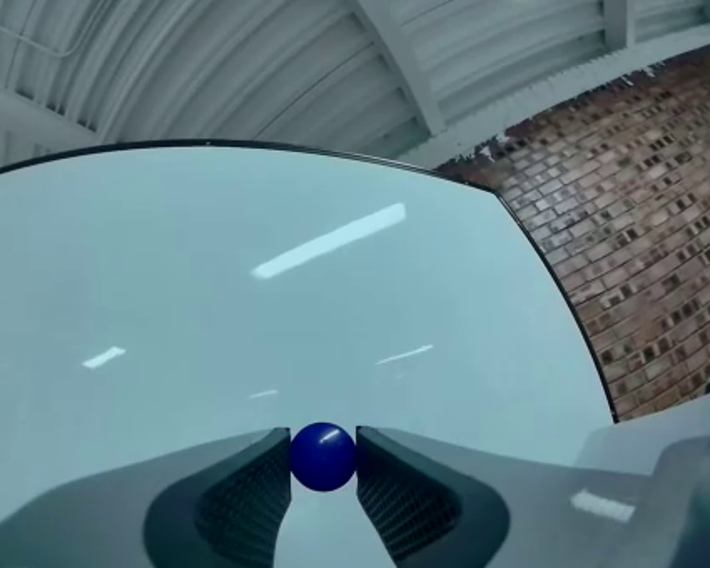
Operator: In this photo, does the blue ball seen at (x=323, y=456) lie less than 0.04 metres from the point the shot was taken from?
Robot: Nope
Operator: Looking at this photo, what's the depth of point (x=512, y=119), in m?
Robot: About 1.45 metres
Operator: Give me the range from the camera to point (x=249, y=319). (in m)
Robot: About 0.19 metres
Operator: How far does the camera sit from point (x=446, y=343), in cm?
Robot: About 25 centimetres
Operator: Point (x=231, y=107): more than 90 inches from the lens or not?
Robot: Nope
